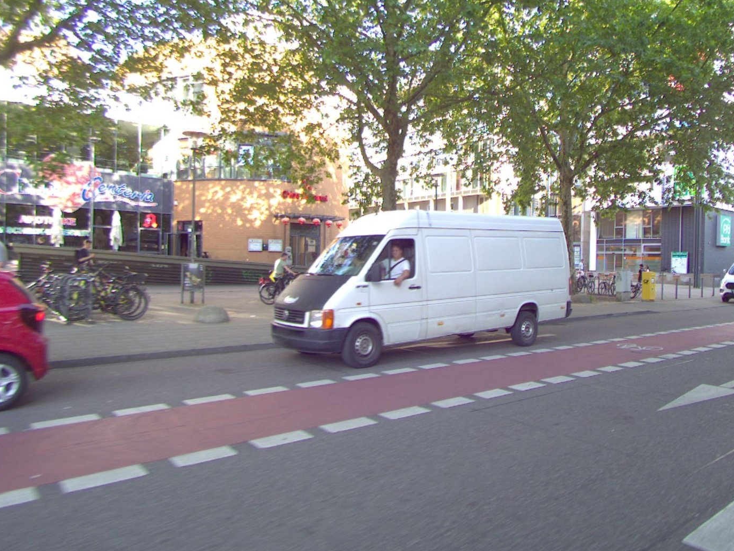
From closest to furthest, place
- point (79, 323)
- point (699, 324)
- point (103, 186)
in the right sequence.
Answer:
point (79, 323) < point (699, 324) < point (103, 186)

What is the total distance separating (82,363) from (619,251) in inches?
2178

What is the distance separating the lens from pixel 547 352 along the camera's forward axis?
30.3 feet

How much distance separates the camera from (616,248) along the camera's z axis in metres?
53.6

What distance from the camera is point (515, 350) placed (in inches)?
371

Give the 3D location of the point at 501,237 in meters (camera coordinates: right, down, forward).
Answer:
(2.60, -0.70, 9.99)

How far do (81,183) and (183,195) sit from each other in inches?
248

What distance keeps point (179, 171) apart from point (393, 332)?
3531cm

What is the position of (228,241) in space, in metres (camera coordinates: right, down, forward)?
(-9.69, -2.29, 37.94)

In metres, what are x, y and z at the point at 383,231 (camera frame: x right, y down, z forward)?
(0.28, -0.68, 8.56)

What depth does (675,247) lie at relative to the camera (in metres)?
44.9

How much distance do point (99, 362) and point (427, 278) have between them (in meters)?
5.22

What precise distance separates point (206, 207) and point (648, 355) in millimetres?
34001

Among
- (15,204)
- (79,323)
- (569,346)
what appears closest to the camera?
(569,346)

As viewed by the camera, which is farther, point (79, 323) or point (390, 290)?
point (79, 323)

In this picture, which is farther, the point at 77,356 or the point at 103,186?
the point at 103,186

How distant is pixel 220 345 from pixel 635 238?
47887mm

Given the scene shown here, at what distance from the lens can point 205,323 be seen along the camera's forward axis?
38.9 feet

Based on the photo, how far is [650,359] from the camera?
28.0ft

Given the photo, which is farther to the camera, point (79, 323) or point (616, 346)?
point (79, 323)

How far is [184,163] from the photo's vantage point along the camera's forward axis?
39.0 m

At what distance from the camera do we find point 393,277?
8.39m

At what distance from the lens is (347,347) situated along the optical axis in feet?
26.0
